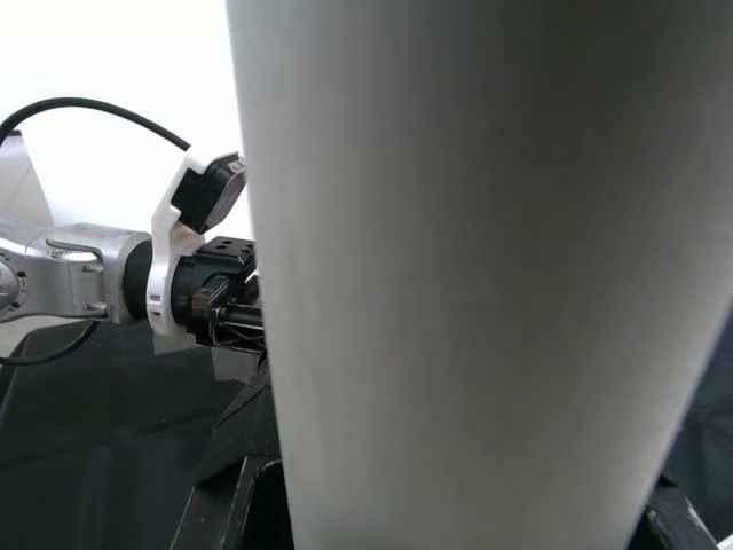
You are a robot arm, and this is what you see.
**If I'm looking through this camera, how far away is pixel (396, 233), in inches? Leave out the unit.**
1.8

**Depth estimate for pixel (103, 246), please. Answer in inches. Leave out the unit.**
9.9

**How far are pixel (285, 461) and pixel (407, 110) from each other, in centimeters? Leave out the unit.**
4.7

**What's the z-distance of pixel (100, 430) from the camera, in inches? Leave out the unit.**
12.1

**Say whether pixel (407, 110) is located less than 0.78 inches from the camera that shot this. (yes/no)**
no

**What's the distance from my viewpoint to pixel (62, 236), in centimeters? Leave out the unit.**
25.5

